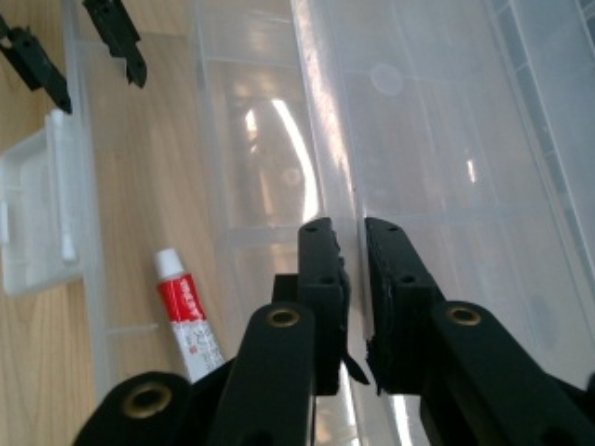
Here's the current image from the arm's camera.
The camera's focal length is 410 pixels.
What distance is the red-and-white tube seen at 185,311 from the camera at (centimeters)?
23.2 cm, roughly.
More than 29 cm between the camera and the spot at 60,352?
No.
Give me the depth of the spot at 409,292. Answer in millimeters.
That's 75 mm.
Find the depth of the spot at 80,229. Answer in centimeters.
15.6 cm or so.
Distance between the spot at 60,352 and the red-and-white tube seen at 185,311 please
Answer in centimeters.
That's roughly 7.0 cm.
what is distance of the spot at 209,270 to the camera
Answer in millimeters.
Approximately 267 mm.
